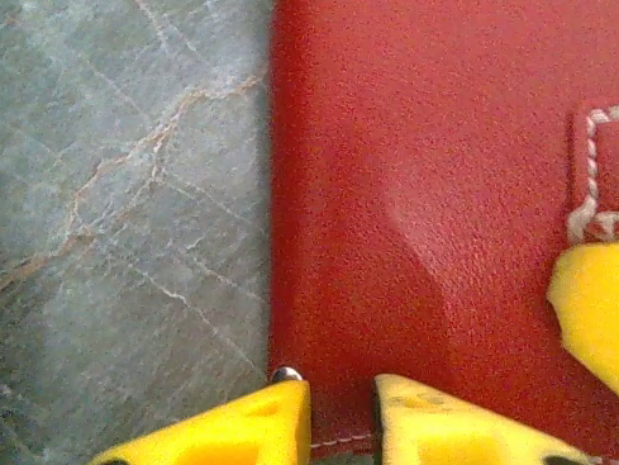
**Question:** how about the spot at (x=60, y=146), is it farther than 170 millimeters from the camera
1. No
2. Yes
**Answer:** 1. No

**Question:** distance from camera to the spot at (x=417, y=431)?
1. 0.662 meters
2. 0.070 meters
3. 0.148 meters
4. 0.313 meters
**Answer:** 2. 0.070 meters

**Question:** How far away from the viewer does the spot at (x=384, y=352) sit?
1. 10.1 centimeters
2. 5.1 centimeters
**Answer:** 1. 10.1 centimeters

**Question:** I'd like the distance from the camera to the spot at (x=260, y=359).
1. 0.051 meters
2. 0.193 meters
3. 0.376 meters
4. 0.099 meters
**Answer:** 4. 0.099 meters

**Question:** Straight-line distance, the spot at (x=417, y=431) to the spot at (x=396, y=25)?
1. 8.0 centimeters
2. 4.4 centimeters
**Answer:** 1. 8.0 centimeters

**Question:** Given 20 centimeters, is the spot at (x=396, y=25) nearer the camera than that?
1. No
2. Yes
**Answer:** 2. Yes

